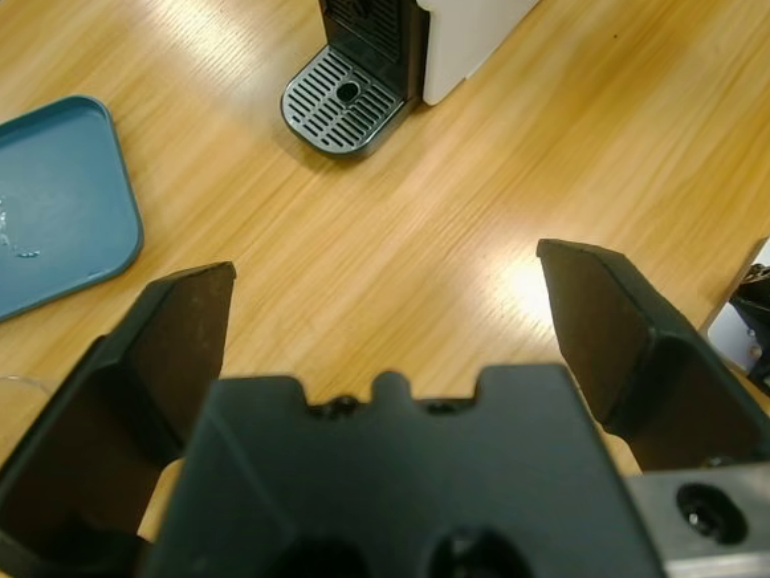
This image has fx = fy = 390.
> If an object at the centre and the blue tray located at (48, 219) were listed from right to left, would the blue tray located at (48, 219) be listed before or after the centre object?
A: before
B: after
B
> To get the blue tray located at (48, 219) more centred, should the arm rotate the camera a bit right?
A: no
B: yes
A
